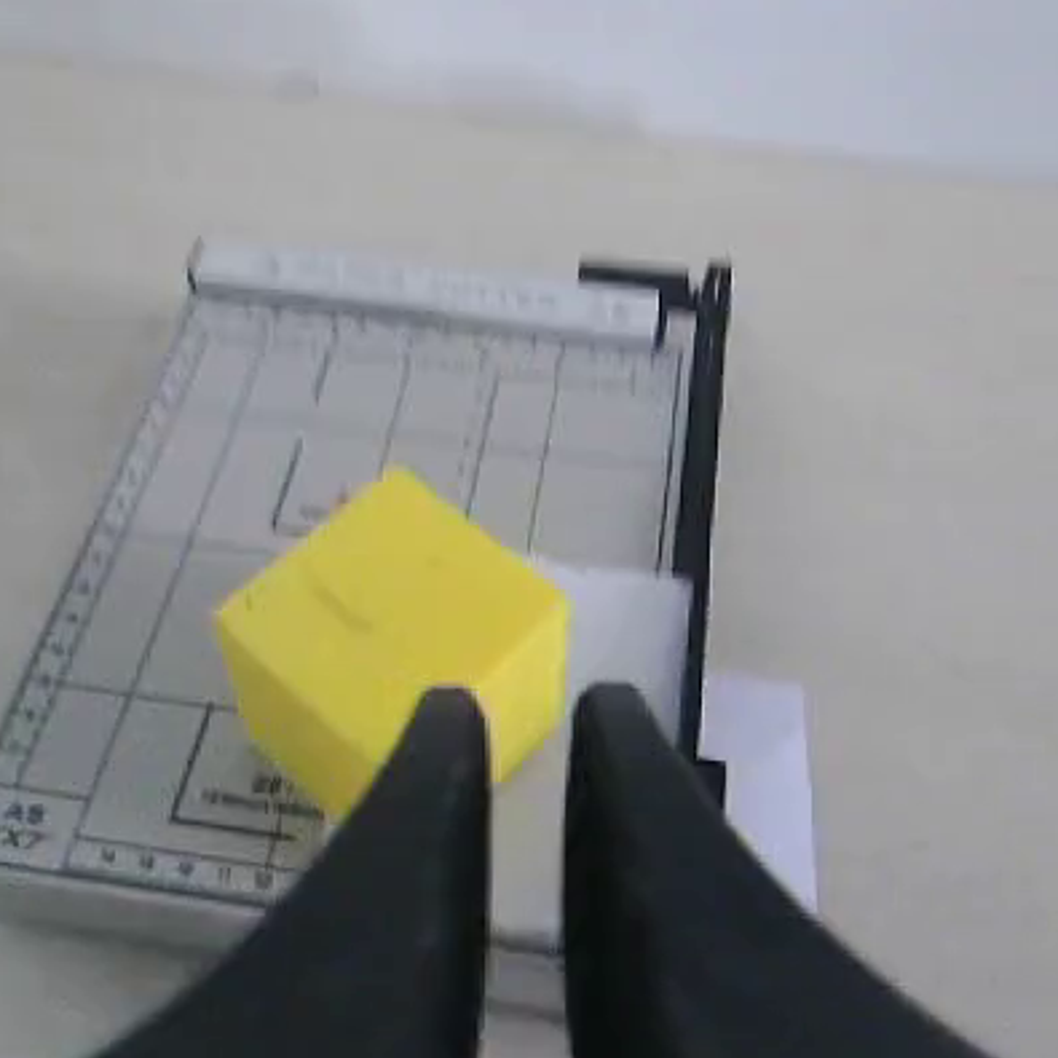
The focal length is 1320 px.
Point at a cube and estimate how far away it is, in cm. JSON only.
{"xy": [397, 601], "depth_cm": 31.5}
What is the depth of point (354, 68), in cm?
58.3
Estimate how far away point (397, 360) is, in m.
0.445
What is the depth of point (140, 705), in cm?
36.4
